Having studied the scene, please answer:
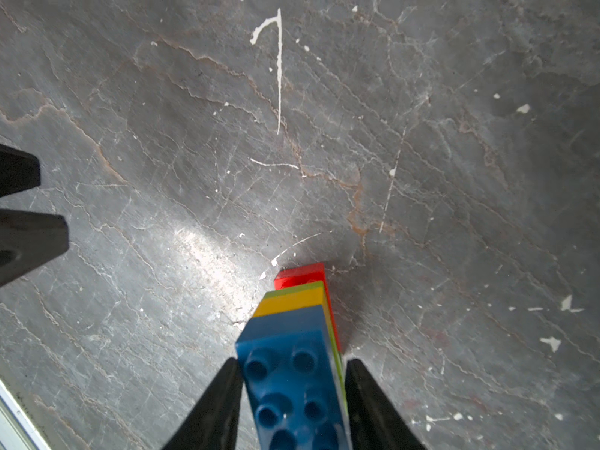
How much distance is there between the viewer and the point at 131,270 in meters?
0.187

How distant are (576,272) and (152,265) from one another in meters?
0.276

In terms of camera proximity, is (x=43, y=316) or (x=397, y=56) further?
(x=43, y=316)

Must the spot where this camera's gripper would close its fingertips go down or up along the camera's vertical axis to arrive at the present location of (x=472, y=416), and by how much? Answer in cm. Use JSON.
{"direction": "down", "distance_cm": 6.7}

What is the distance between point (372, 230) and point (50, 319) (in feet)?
0.852

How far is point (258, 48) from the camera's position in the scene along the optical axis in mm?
161

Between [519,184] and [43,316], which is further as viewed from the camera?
[43,316]

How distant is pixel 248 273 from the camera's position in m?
0.176

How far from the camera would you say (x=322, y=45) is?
15.6cm

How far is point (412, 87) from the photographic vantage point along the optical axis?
0.152 m

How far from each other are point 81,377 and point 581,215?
366 mm

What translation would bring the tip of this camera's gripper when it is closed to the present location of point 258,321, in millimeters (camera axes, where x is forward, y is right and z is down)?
(6, -17, -15)

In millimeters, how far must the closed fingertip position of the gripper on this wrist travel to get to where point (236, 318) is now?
98

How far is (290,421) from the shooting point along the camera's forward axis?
85mm

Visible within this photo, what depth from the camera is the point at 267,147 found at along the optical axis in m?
0.166

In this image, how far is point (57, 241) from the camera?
9.9 centimetres

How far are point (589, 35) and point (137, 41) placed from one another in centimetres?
27.0

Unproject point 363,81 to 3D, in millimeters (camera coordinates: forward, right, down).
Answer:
(155, 38, -82)

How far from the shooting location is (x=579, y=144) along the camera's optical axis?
5.70 inches

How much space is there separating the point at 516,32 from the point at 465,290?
0.465 ft

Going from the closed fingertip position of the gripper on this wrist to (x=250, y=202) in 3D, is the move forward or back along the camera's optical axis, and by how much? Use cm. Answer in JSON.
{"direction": "forward", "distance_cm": 7.6}

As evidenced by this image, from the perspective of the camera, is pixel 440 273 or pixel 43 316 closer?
pixel 440 273

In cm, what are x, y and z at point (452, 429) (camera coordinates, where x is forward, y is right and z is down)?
(17.0, 10.2, 12.8)

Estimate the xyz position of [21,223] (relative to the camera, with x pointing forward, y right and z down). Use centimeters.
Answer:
(8.7, -9.8, -0.1)

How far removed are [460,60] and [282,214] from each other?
5.35 inches
